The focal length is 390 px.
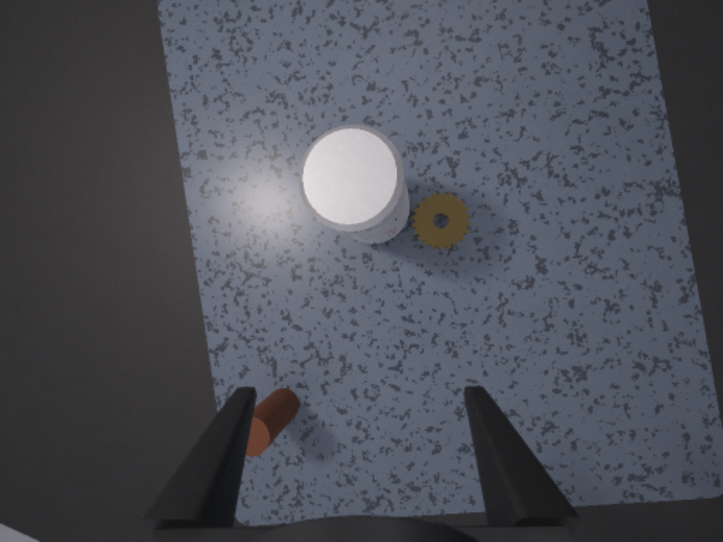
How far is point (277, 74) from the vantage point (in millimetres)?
369

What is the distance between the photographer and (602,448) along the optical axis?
326 mm

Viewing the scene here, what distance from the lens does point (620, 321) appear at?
32.3 centimetres

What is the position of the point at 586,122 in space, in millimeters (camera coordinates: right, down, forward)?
(190, -126, 327)

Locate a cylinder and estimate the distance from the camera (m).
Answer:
(271, 419), 0.307 m

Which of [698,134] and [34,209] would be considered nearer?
[698,134]

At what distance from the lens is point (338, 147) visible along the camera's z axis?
0.235 metres

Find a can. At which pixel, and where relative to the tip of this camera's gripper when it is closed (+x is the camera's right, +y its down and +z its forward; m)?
(356, 184), offset (-0.003, -0.096, 0.094)

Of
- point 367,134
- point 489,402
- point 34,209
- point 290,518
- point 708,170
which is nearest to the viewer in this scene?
point 489,402

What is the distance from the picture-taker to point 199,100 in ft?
1.251

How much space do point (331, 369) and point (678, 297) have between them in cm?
30.0

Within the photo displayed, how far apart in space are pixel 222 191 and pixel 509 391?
0.325 m

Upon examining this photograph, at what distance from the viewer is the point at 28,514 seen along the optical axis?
0.414 meters

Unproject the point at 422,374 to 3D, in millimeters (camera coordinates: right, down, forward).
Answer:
(55, 94, 349)

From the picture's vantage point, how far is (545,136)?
332 mm

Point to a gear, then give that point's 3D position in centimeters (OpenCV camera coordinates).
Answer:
[446, 209], at (7.5, -5.4, 33.7)

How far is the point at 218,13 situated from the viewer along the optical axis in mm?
378

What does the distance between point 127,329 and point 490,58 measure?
43.3 centimetres

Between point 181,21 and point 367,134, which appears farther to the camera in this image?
point 181,21

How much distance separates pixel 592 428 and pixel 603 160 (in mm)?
227
